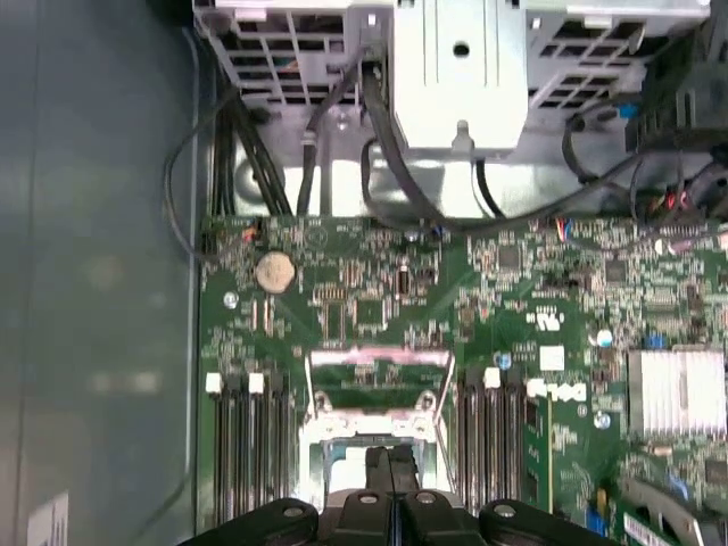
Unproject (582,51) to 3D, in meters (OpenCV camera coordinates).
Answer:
(0.096, -0.099, 0.194)

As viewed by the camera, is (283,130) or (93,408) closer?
(93,408)

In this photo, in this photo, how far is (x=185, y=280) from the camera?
0.225 m

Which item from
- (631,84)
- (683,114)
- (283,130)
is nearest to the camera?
(683,114)

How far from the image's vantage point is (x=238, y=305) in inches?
9.34

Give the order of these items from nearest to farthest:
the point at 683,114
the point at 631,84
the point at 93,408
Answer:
the point at 93,408, the point at 683,114, the point at 631,84

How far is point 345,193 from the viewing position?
0.257 meters

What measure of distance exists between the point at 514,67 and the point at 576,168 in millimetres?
92

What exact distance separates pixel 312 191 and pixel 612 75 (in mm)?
162

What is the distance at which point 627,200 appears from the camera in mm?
244

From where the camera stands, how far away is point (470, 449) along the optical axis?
0.764 feet

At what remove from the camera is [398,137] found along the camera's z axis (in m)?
0.167

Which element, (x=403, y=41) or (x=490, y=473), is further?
(x=490, y=473)

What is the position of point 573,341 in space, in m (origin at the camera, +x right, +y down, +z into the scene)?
(0.113, 0.034, 0.240)

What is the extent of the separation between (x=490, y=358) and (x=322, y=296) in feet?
0.312

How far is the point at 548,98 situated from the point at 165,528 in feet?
0.931

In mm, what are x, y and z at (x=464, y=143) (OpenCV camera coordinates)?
(37, -49, 163)

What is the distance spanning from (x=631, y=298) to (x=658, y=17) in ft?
0.445

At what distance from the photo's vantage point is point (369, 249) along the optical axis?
241mm

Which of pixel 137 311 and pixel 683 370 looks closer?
pixel 137 311

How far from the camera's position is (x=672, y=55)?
0.185 meters

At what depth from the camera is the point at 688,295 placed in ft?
0.794

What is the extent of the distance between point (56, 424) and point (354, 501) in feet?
0.286
